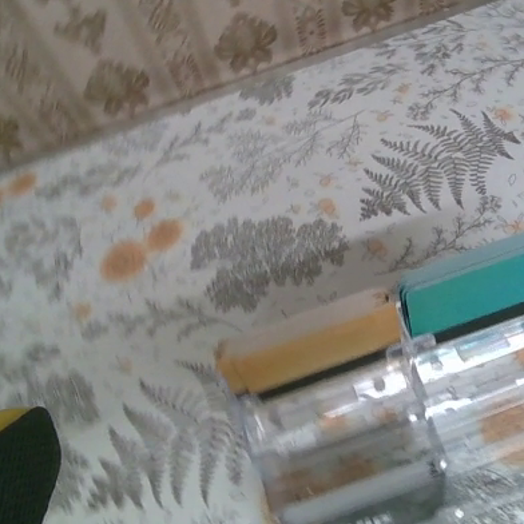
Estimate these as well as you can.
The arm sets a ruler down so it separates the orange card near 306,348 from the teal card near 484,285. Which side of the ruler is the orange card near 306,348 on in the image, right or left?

left

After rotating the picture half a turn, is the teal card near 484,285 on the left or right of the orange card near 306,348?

left

